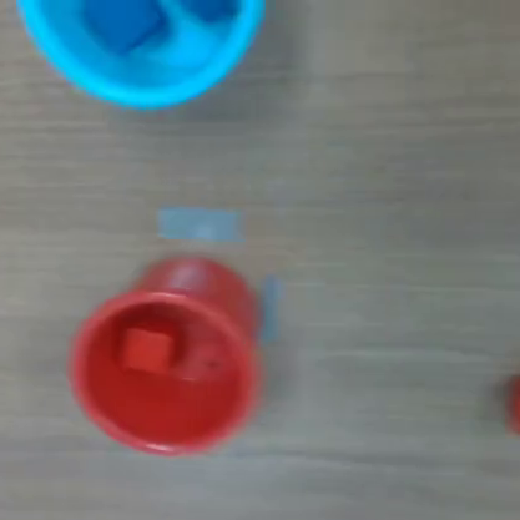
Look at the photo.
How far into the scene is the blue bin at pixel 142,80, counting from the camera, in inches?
13.3in
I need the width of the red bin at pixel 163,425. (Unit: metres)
0.091m
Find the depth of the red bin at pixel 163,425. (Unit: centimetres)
40.8cm
